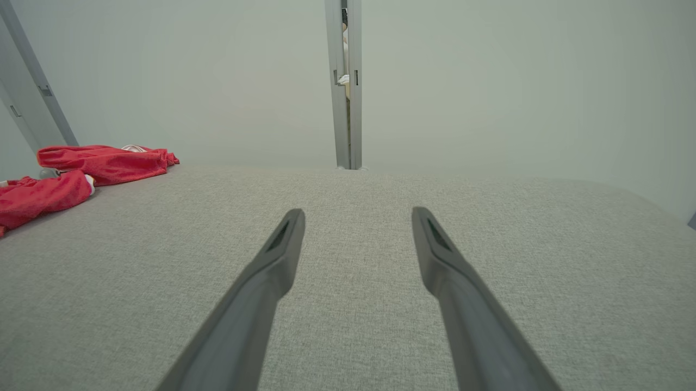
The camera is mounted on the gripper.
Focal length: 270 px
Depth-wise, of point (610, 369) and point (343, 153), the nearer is point (610, 369).
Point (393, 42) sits 61.6 centimeters from the camera.
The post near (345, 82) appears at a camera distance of 68.2 centimeters.
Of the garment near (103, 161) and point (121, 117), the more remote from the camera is point (121, 117).
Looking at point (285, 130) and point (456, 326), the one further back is point (285, 130).
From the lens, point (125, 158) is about 45.3 centimeters away.
